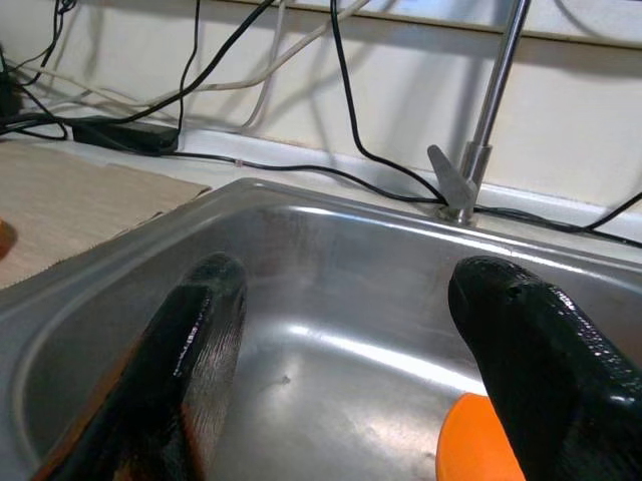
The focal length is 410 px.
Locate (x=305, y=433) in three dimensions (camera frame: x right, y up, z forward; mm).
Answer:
(-16, -190, 388)

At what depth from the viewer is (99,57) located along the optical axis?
0.583 meters

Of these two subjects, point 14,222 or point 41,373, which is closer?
point 41,373

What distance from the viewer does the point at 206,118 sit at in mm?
572

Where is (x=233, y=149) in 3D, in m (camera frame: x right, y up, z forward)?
(-0.123, 0.121, 0.563)

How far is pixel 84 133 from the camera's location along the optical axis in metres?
0.555

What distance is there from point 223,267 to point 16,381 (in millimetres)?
171

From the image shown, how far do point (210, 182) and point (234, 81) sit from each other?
15.4 centimetres

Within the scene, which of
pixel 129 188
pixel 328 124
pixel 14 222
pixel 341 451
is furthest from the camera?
pixel 328 124

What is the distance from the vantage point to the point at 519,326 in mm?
73

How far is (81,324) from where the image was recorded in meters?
0.251

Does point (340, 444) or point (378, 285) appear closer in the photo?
point (340, 444)

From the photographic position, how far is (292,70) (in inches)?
20.07

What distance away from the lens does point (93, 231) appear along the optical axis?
0.332 meters

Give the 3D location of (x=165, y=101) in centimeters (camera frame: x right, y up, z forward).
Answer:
(-20.1, 17.3, 51.6)

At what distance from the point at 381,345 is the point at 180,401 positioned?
434 mm

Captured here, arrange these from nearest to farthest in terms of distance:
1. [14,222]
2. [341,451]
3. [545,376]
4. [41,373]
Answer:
1. [545,376]
2. [41,373]
3. [14,222]
4. [341,451]

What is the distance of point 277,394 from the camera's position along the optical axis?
1.390 ft

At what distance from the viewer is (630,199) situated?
1.388 feet

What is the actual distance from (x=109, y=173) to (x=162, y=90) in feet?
0.558

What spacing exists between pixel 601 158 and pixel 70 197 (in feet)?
1.825

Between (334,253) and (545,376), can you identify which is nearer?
(545,376)

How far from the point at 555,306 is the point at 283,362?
0.416 meters
